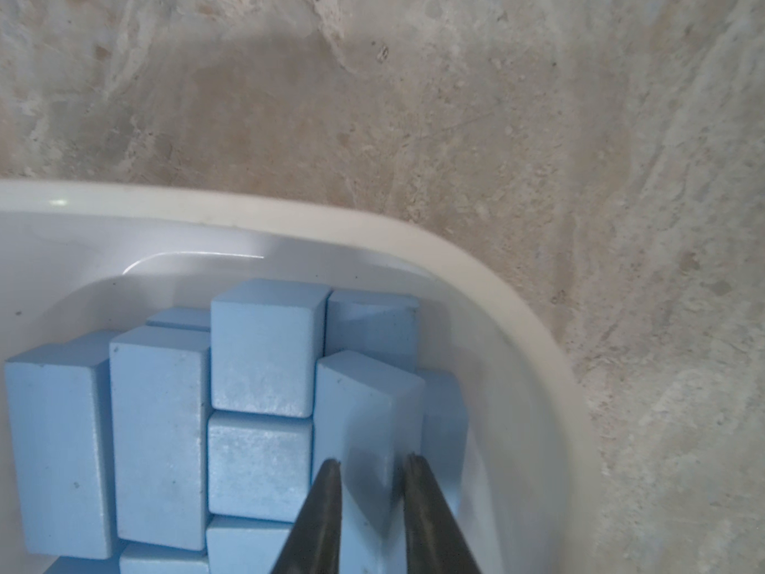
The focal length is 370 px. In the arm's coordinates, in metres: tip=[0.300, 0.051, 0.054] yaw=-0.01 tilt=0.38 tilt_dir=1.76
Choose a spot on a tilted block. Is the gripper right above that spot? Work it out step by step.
Tilted block: pixel (362, 397)
Spot straight below the gripper: (374, 474)
Offset right in the image ≈ -0.003 m
Offset up in the image ≈ 0.018 m
Image right, in the arm's axes = (cos(yaw), sin(yaw)) = (cos(-0.01), sin(-0.01)) = (1.000, -0.010)
Image up, in the arm's axes = (-sin(yaw), cos(yaw)) = (0.010, 1.000)
Move = offset right × image right + offset up × image up = -0.003 × (1.000, -0.010) + 0.018 × (0.010, 1.000) = (-0.003, 0.018) m
New position = tip + move = (0.300, 0.051) + (-0.003, 0.018) = (0.297, 0.069) m
Distance to move = √((-0.003)² + 0.018²) = 0.018 m
Lined up (within 0.02 m)? 0.018 < 0.02, so yes
